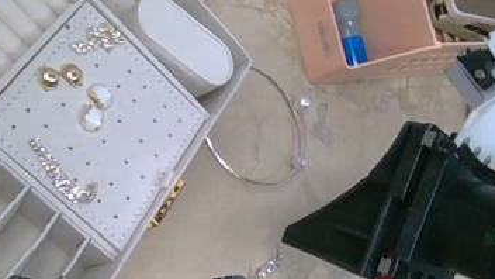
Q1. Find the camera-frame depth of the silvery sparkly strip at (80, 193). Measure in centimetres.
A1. Maybe 30.4 cm.

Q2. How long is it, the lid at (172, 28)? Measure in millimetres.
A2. 70 mm end to end.

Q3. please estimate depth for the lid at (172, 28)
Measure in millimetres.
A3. 348 mm, roughly.

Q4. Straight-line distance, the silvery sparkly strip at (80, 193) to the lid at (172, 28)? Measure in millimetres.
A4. The distance is about 114 mm.

